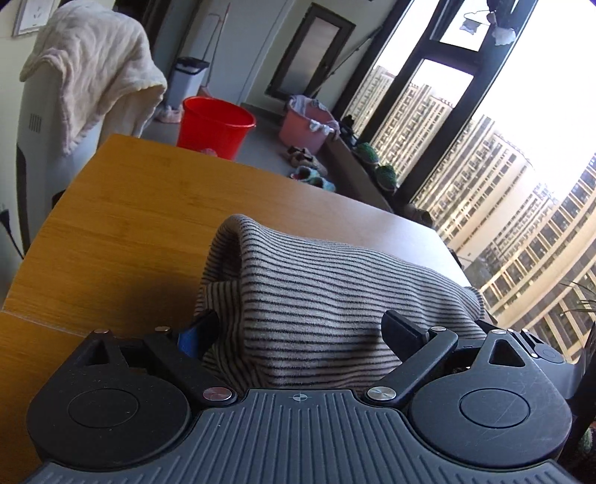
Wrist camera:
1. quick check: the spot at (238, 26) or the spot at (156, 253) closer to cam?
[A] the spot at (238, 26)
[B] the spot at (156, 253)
[B]
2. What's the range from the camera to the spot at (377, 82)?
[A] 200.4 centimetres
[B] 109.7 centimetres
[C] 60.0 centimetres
[A]
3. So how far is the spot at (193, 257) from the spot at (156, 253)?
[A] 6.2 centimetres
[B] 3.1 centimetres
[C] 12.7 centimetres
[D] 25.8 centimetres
[B]
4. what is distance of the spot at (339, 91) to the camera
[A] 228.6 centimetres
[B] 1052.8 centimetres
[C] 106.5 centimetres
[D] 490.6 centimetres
[A]
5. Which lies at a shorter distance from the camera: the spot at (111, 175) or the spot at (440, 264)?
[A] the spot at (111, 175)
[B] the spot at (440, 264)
[A]
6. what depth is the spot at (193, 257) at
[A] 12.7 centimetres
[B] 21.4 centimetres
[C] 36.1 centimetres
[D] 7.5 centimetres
[B]
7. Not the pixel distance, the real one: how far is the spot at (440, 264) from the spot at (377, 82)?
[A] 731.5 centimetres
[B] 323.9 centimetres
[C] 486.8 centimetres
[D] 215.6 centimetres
[D]
